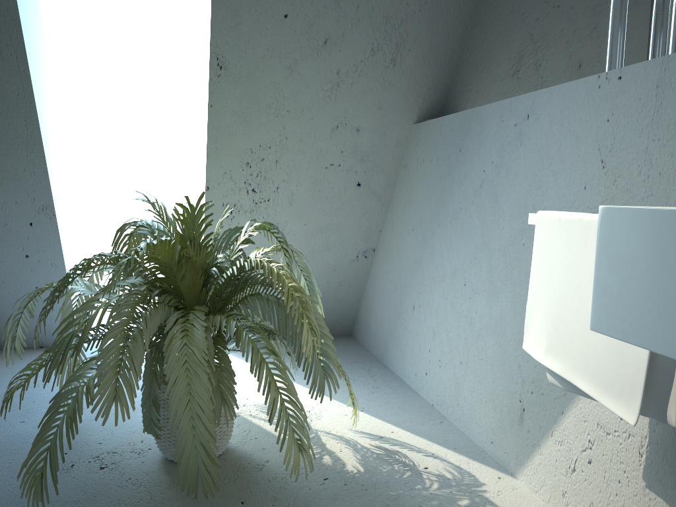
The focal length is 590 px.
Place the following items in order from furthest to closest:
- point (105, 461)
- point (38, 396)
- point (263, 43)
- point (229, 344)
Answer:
1. point (229, 344)
2. point (38, 396)
3. point (263, 43)
4. point (105, 461)

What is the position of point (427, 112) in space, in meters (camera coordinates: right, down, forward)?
(0.41, -0.65, 2.69)

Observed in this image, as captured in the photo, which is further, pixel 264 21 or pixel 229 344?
pixel 229 344

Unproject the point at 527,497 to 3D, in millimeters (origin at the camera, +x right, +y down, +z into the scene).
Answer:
(575, 738, 1772)

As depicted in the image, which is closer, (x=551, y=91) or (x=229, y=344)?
(x=551, y=91)

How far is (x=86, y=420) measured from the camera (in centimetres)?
227

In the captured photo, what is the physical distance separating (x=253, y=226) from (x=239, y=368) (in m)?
1.20

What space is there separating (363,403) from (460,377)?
1.56ft

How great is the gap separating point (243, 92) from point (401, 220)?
97 cm

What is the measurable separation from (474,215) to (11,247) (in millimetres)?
2131

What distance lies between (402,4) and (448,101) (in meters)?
0.50

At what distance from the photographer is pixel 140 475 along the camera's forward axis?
1844mm

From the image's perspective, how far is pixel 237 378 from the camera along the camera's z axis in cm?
282

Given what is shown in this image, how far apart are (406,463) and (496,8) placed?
1706mm

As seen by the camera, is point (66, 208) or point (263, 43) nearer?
point (263, 43)

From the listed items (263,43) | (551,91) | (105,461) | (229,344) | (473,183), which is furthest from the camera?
(229,344)

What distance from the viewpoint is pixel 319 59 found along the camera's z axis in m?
2.41

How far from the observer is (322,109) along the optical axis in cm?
257

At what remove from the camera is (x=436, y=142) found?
2483 millimetres

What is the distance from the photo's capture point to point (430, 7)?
7.72 feet

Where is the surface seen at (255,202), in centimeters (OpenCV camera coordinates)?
(-40, -25, 285)

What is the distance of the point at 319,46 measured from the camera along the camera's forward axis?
237cm

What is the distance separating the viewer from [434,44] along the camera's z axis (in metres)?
2.46
